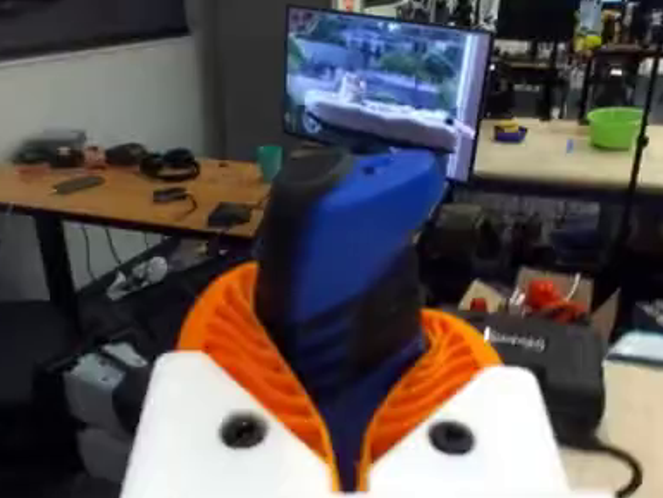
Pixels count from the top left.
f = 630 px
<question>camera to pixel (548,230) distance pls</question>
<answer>2.91 m</answer>
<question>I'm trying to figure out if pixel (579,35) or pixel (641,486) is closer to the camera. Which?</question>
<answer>pixel (641,486)</answer>
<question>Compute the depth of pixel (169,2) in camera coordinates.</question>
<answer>3.18 m</answer>
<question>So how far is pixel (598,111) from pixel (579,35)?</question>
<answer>3.00 m</answer>
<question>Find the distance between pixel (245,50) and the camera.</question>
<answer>3.20 m</answer>
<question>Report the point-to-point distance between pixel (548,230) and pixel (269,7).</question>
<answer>1.70 m</answer>
